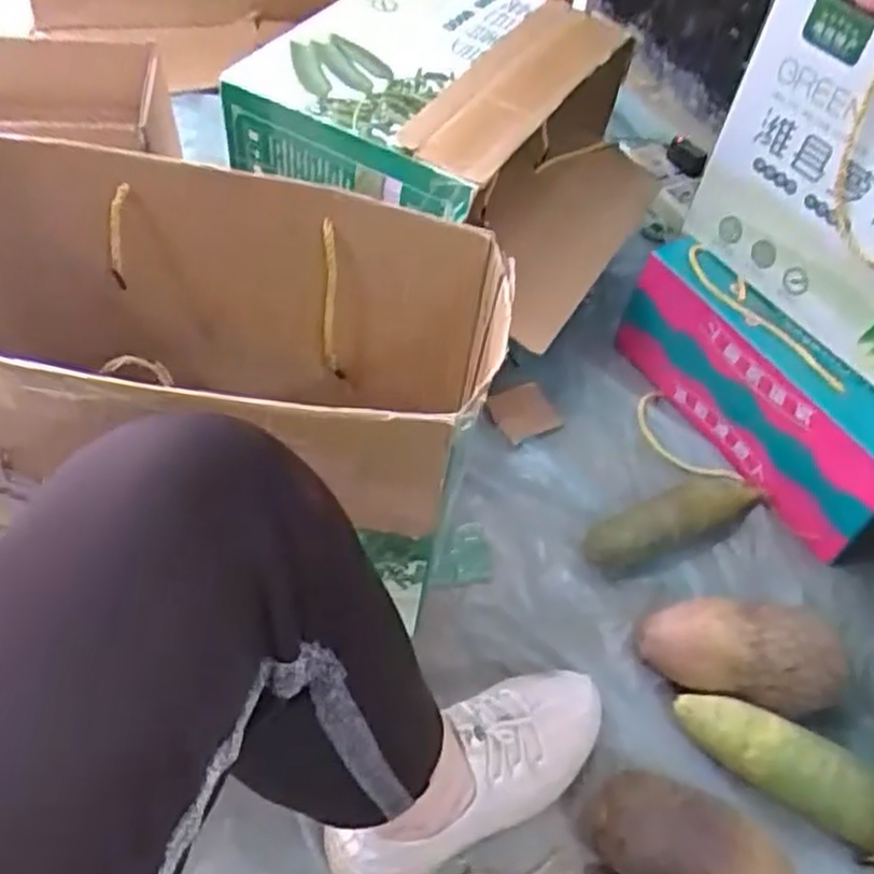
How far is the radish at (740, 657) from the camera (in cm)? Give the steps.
Edges: (638, 624), (846, 684)
Actual size ~ 18.3 cm
Size in pixels = sqrt((846 - 638)**2 + (684 - 624)**2) = 216 px
Focal length ~ 820 px
Distance from the camera = focal length * actual size / size in pixels = 820 * 18.3 / 216 = 69.5 cm
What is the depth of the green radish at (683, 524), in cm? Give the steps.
Edges: (588, 562), (751, 485)
Actual size ~ 17.4 cm
Size in pixels = sqrt((751 - 588)**2 + (562 - 485)**2) = 180 px
Distance from the camera = focal length * actual size / size in pixels = 820 * 17.4 / 180 = 79.3 cm
